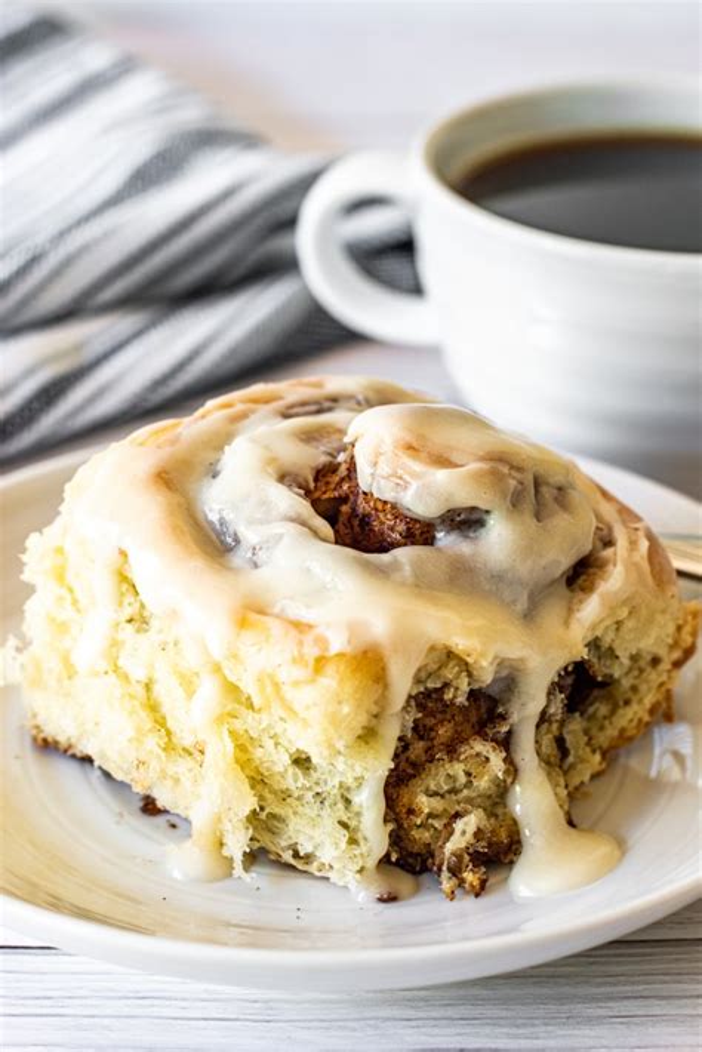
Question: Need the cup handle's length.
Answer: About 39 millimeters.

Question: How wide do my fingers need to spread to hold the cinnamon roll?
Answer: About 101 millimeters.

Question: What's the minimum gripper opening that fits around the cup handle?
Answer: About 27 millimeters.

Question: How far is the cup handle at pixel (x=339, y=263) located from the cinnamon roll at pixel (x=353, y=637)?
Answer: About 192 millimeters.

